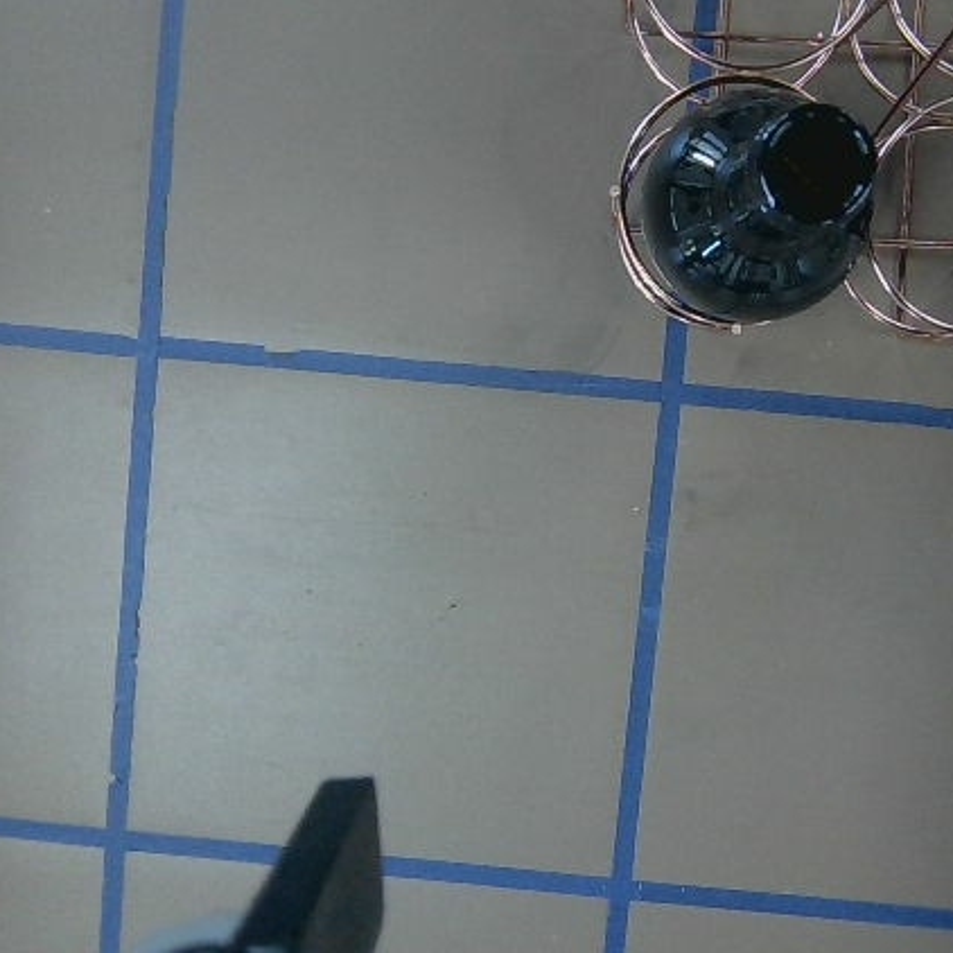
The approach depth from the fingertips to the wine bottle at pixel <759, 184> is about 3.0 inches.
Relative to my fingers, the wine bottle at pixel <759, 184> is on my right.
The gripper's vertical error to the wine bottle at pixel <759, 184>, expressed in its own frame, is 4.0 inches up.
